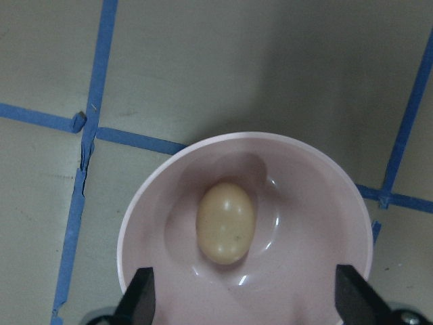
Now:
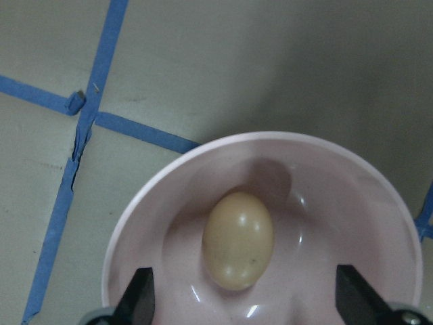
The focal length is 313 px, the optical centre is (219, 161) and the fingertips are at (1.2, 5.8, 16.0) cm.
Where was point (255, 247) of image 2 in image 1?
[239, 227]
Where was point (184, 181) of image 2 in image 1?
[176, 177]
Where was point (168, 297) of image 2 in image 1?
[172, 276]
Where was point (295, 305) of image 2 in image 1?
[279, 272]
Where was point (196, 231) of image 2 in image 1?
[191, 217]
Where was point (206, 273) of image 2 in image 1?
[202, 252]
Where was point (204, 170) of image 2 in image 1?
[192, 167]
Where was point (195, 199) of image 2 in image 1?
[187, 191]
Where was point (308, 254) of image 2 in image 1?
[285, 228]
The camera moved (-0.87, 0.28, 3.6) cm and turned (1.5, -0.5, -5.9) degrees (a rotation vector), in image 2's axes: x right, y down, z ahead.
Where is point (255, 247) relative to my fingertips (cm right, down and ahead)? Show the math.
Same point in image 1: (239, 227)
Lens distortion: small
With the camera's turn undone = (239, 227) rotated by (-1.5, 0.5, 5.9) degrees = (235, 237)
Shift in x = 235 − 255 = -20 px
Pixels from centre = 235 − 219 = 16 px
Depth = (focal length × move right − pixels from centre × move ahead) ÷ shift = (313 × (-0.87) − 16 × 3.6) ÷ (-20) = (-272.31 − 57.6) ÷ (-20) = -329.91 ÷ (-20) = 16.5 cm
Right of the camera = (x − centre x) × depth ÷ focal length = (255 − 219) × 16.5 ÷ 313 = 1.9 cm
Down from the camera = (y − centre y) × depth ÷ focal length = (247 − 161) × 16.5 ÷ 313 = 4.5 cm
Offset = (right, down, depth) − fingertips = (1.9, 4.5, 16.5) − (1.2, 5.8, 16.0) = (0.7, -1.3, 0.5) cm
Between the fingers? maybe
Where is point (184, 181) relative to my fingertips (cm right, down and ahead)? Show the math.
Same point in image 1: (176, 177)
Lens distortion: small
With the camera's turn undone = (176, 177) rotated by (-1.5, 0.5, 5.9) degrees = (177, 181)
Shift in x = 177 − 184 = -7 px, too small to triangulate
Estimated depth ≈ 16.8 cm
Right of the camera = (x − centre x) × depth ÷ focal length = (184 − 219) × 16.8 ÷ 313 = -1.9 cm
Down from the camera = (y − centre y) × depth ÷ focal length = (181 − 161) × 16.8 ÷ 313 = 1.1 cm
Offset = (right, down, depth) − fingertips = (-1.9, 1.1, 16.8) − (1.2, 5.8, 16.0) = (-3.1, -4.7, 0.8) cm
Between the fingers? no
